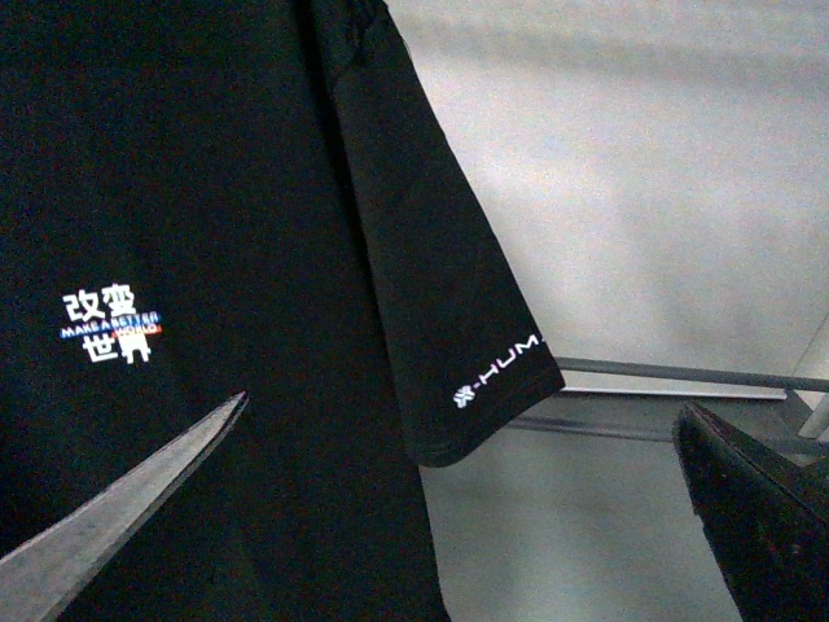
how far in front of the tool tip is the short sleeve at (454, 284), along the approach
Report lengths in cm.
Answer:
17 cm or so.
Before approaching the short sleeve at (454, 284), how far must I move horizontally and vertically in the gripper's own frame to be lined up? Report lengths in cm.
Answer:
Shift 1 cm right and 6 cm down.
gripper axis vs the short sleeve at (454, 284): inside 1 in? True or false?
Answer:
False.
